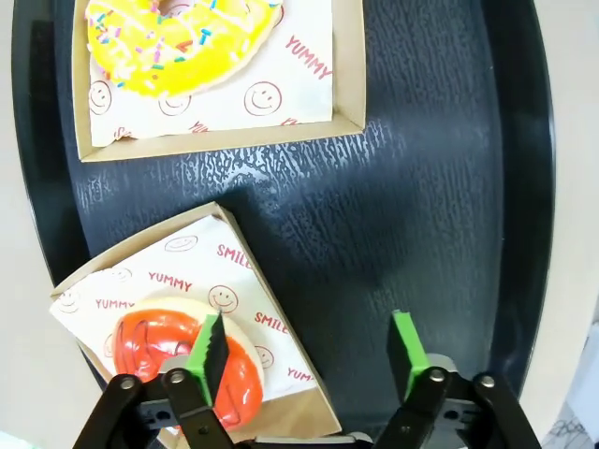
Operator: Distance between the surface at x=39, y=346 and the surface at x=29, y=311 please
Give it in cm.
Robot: 3.6
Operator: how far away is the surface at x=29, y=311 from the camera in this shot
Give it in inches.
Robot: 8.3
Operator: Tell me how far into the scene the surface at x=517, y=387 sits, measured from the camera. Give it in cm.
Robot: 17.4
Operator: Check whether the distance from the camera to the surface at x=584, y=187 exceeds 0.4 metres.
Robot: No.
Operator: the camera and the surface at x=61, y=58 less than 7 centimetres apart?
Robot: No.
